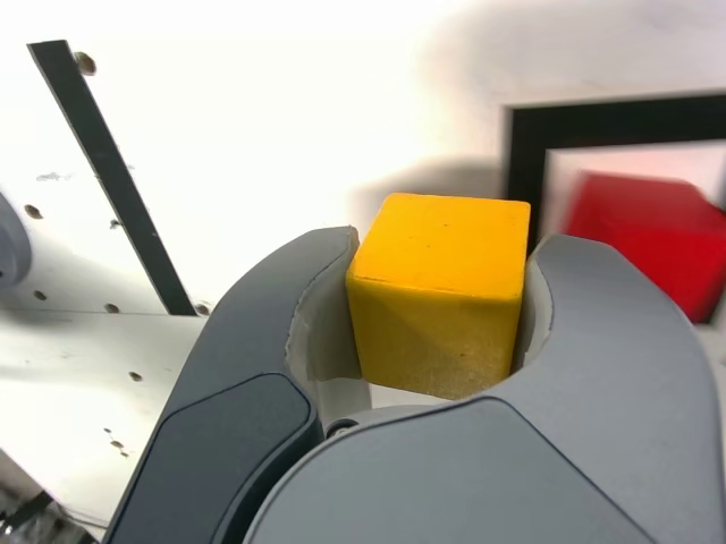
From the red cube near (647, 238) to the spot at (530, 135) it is two inches.
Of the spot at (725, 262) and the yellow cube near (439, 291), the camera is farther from the spot at (725, 262).
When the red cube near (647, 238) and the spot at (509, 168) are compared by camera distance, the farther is the spot at (509, 168).
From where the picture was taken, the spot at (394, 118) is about seven inches away.
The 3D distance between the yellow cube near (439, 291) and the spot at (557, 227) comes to four inches.
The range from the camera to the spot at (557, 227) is seven inches.
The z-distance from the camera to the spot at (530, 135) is seven inches.
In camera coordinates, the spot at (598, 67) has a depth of six inches.
